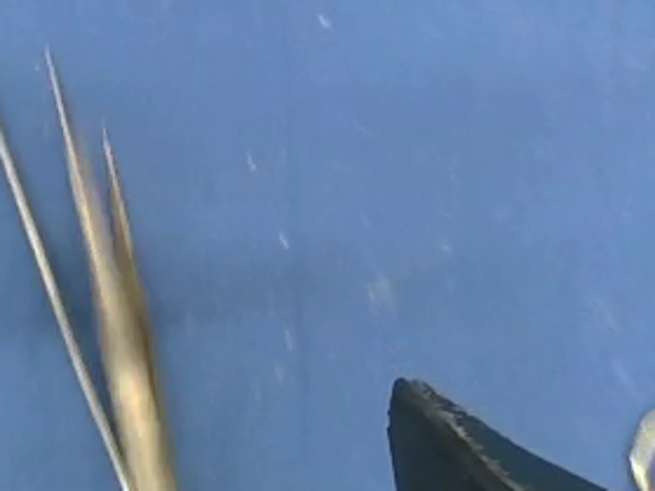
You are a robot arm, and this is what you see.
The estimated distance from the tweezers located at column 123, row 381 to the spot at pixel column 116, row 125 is 2.5 inches.
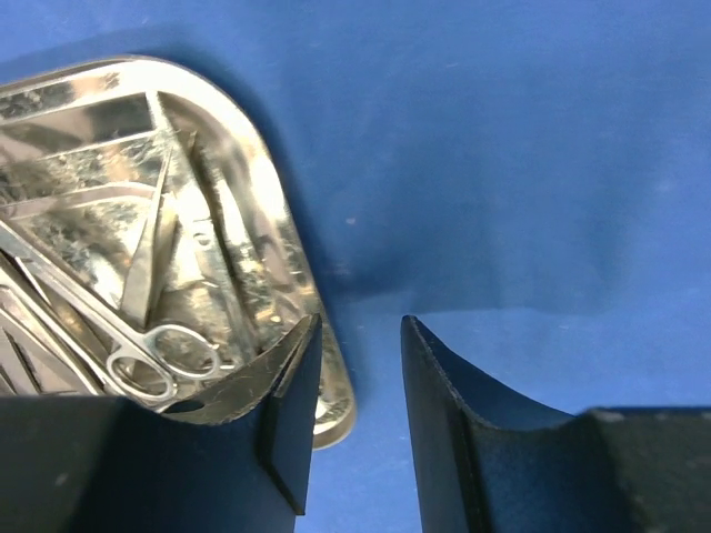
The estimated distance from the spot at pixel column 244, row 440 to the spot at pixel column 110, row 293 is 5.1 inches.
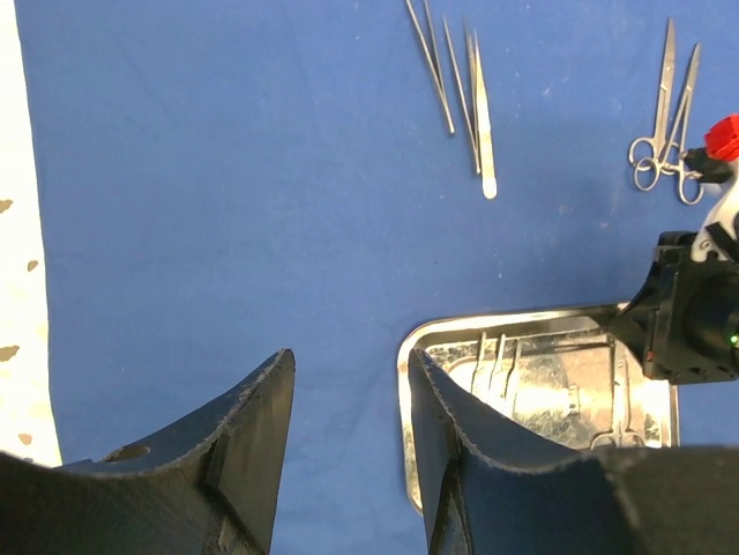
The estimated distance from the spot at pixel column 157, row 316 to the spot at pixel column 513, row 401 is 11.6 inches.
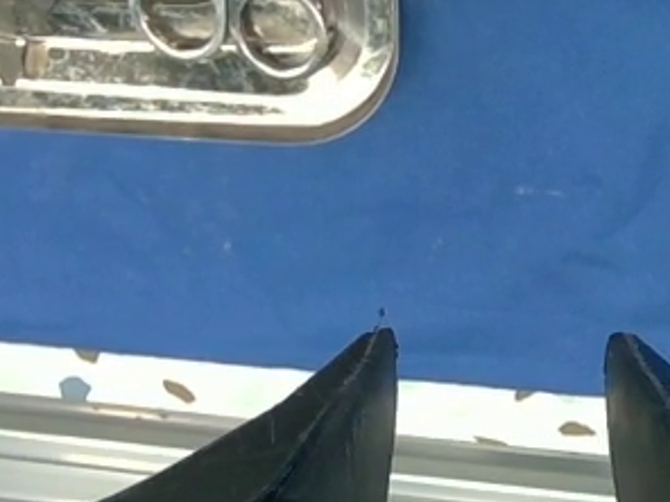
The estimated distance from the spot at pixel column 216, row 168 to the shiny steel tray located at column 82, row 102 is 1.6 inches.
